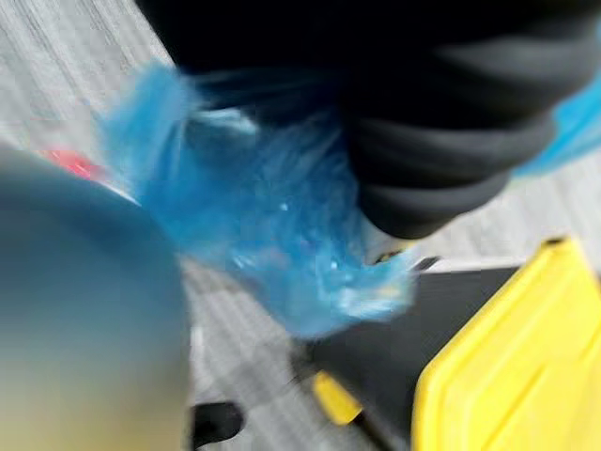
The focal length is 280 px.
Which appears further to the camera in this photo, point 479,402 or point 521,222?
point 521,222

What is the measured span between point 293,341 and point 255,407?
0.461 ft

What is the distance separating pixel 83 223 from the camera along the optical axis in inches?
4.24

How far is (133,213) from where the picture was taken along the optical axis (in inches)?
4.93

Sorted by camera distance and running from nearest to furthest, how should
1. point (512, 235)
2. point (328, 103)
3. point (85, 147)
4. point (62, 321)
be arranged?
point (328, 103)
point (62, 321)
point (85, 147)
point (512, 235)

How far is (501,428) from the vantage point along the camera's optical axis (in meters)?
0.225

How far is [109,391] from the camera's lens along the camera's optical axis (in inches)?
4.24

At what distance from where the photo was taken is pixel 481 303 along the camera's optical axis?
307 mm

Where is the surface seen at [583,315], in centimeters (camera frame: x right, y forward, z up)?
(27.6, 28.5, -8.3)

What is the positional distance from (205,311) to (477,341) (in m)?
0.457

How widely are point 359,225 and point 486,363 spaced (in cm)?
22.5

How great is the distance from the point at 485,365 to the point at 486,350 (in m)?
0.014

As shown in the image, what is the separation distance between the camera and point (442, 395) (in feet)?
0.741

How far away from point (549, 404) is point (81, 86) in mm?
788

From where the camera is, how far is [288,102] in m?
0.066

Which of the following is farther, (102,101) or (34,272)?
(102,101)

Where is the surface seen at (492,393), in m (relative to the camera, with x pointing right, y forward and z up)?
(0.145, 0.226, -0.127)

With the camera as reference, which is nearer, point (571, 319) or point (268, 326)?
point (571, 319)

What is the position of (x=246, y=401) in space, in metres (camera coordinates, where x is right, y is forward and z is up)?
(-0.123, 0.553, -0.328)

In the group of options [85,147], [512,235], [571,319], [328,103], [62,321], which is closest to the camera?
[328,103]

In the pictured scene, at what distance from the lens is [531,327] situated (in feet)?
0.832

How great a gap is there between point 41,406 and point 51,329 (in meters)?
0.025

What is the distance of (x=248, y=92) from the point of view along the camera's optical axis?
66mm
